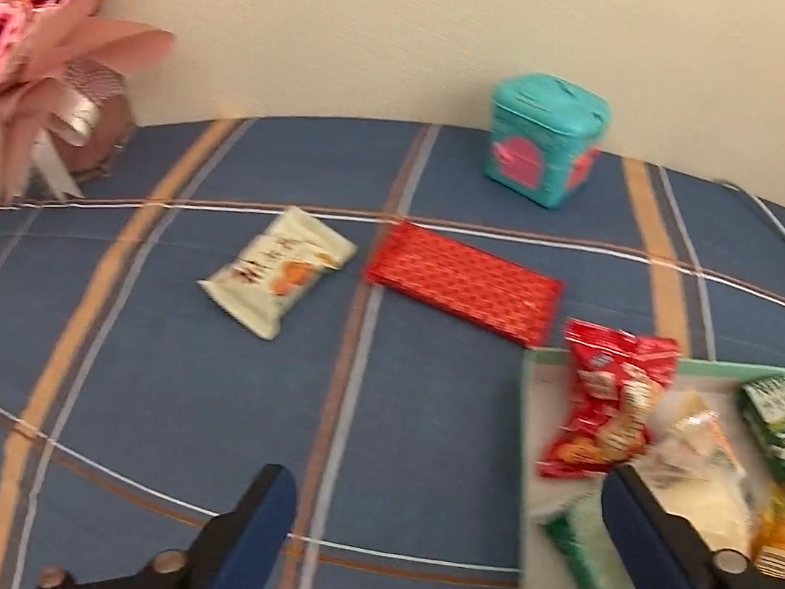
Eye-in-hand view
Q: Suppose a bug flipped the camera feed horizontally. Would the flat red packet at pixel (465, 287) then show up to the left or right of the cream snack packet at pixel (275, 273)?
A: left
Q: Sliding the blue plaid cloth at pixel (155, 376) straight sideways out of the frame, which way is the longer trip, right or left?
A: right
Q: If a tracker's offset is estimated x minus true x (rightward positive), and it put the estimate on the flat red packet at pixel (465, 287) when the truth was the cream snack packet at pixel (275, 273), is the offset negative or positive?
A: positive
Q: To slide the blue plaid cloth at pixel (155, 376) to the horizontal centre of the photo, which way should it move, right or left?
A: right
